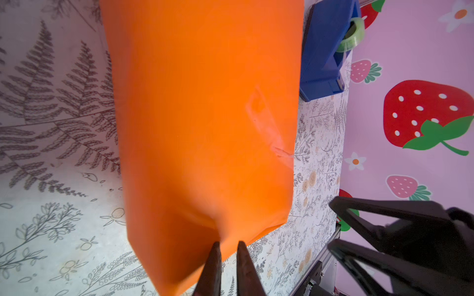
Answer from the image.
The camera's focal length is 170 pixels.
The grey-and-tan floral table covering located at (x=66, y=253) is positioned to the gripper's left.
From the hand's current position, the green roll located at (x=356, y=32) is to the right.
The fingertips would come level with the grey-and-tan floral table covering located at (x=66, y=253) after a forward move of 1.5 centimeters.
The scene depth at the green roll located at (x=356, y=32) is 26.2 centimeters.
